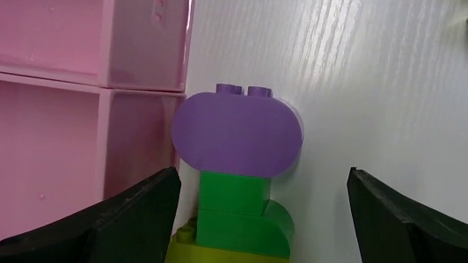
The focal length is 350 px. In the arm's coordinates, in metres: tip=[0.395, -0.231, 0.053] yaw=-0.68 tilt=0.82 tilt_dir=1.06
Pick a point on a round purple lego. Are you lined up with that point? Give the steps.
Round purple lego: at (248, 135)
Going straight down, the gripper lands at: (268, 173)
Gap right in the picture ≈ -0.009 m
Gap up in the picture ≈ 0.018 m
Picture right, in the arm's axes = (cos(yaw), sin(yaw)) = (cos(-0.68), sin(-0.68)) = (0.778, -0.629)
Picture up, in the arm's axes = (-sin(yaw), cos(yaw)) = (0.629, 0.778)
Move = gap right × picture right + gap up × picture up = -0.009 × (0.778, -0.629) + 0.018 × (0.629, 0.778) = (0.004, 0.020) m
Target = tip + move = (0.395, -0.231) + (0.004, 0.020) = (0.399, -0.211) m
Distance to move = √(0.004² + 0.020²) = 0.02040 m
Lined up (within 0.02 m)? 0.02040 ≥ 0.02, so no
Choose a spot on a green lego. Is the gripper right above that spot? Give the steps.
Green lego: at (226, 193)
Going straight down, the gripper lands at: (268, 173)
Gap right in the picture ≈ -0.021 m
Gap up in the picture ≈ -0.011 m
Picture right, in the arm's axes = (cos(yaw), sin(yaw)) = (cos(-0.68), sin(-0.68)) = (0.778, -0.629)
Picture up, in the arm's axes = (-sin(yaw), cos(yaw)) = (0.629, 0.778)
Move = gap right × picture right + gap up × picture up = -0.021 × (0.778, -0.629) + (-0.011) × (0.629, 0.778) = (-0.023, 0.005) m
Target = tip + move = (0.395, -0.231) + (-0.023, 0.005) = (0.372, -0.226) m
Distance to move = √((-0.023)² + 0.005²) = 0.024 m
Lined up (within 0.02 m)? 0.024 ≥ 0.02, so no
